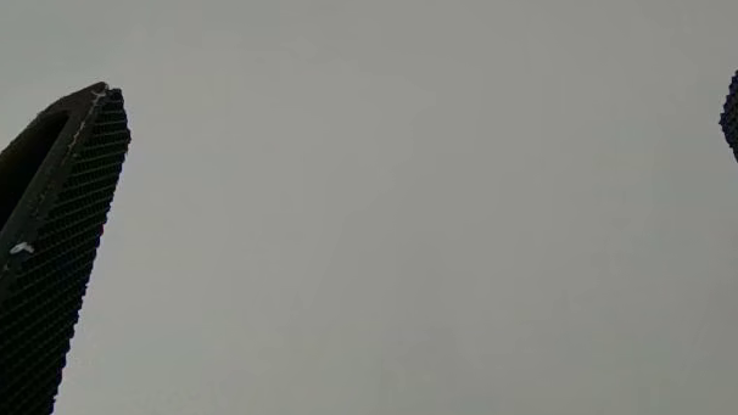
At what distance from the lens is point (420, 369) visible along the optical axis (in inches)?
10.49

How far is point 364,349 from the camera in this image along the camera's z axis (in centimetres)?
27.2

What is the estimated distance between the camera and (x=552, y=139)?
1.080 feet

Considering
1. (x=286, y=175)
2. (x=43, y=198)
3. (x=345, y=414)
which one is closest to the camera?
(x=43, y=198)

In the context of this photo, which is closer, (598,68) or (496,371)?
(496,371)

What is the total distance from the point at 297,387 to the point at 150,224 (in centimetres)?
9.7

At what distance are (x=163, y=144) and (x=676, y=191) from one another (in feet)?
0.701

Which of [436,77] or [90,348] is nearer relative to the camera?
[90,348]

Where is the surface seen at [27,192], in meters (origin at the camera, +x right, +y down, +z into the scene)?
(-0.041, -0.002, 0.095)

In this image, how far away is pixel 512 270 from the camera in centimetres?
28.7

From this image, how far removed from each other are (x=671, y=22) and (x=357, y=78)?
154 mm

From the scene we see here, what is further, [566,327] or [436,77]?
[436,77]

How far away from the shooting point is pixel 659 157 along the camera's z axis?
0.319 m

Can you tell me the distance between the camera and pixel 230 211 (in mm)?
318

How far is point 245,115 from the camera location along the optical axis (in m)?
0.355

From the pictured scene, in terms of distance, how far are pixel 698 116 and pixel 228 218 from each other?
200mm

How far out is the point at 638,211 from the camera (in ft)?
0.988

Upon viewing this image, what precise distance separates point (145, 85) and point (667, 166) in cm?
23.7

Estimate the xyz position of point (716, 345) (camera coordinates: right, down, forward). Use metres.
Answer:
(0.114, 0.045, 0.265)

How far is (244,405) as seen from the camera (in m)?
0.264

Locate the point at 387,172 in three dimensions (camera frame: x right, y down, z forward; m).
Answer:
(0.008, -0.015, 0.324)

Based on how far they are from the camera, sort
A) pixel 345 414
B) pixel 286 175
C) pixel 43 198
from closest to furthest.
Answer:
pixel 43 198, pixel 345 414, pixel 286 175

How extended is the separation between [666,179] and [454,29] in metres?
0.129
